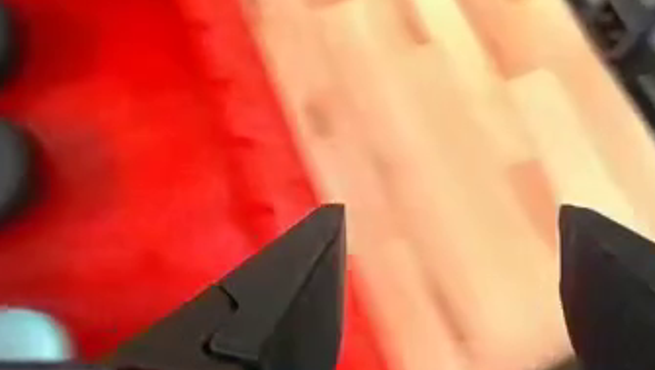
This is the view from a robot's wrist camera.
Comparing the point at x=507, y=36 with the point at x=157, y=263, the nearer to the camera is the point at x=157, y=263.
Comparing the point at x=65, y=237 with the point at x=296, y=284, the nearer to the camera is the point at x=296, y=284.
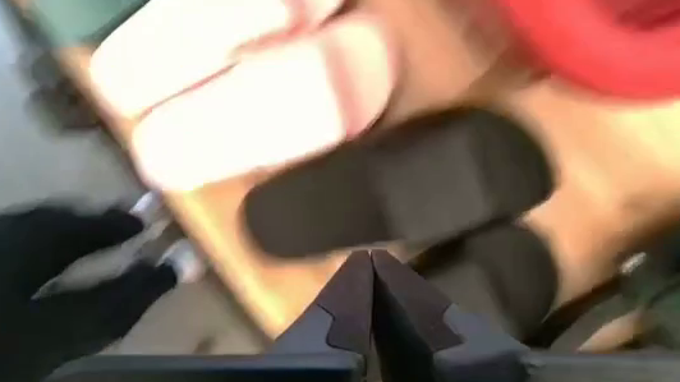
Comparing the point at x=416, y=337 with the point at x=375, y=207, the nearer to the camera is the point at x=416, y=337.
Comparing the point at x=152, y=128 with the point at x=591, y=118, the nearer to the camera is the point at x=591, y=118.
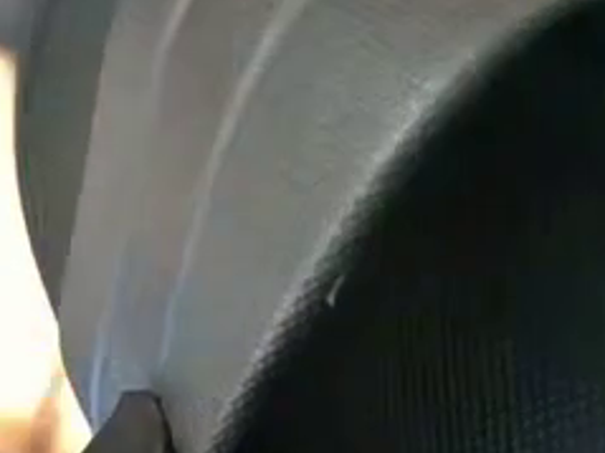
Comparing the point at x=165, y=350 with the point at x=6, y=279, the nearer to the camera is the point at x=165, y=350.
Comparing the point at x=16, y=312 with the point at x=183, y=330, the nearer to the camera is the point at x=183, y=330.
